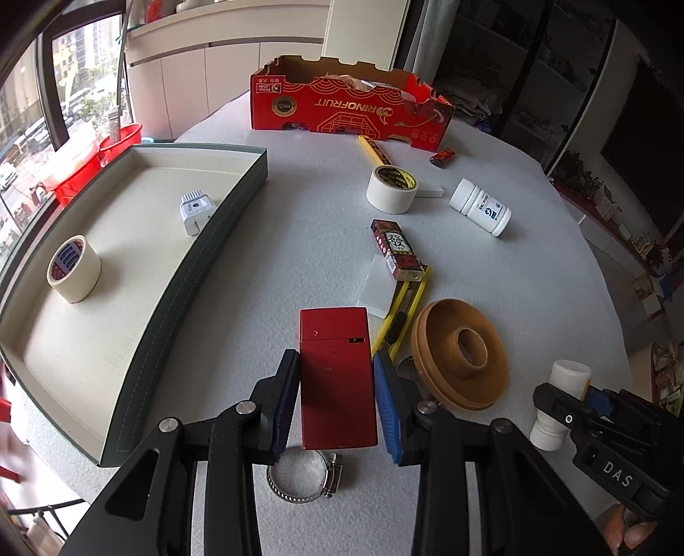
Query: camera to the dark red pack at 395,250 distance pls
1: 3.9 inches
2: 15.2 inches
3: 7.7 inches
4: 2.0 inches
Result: 3: 7.7 inches
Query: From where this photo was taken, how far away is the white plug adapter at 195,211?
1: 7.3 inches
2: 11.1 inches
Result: 1: 7.3 inches
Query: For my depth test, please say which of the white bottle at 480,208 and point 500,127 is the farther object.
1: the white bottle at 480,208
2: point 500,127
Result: 2: point 500,127
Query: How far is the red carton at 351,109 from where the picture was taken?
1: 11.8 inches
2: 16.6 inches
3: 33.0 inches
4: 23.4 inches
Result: 1: 11.8 inches
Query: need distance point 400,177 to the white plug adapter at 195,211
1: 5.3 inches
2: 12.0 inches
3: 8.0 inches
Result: 3: 8.0 inches
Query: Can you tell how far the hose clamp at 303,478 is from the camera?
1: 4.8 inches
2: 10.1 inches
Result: 1: 4.8 inches
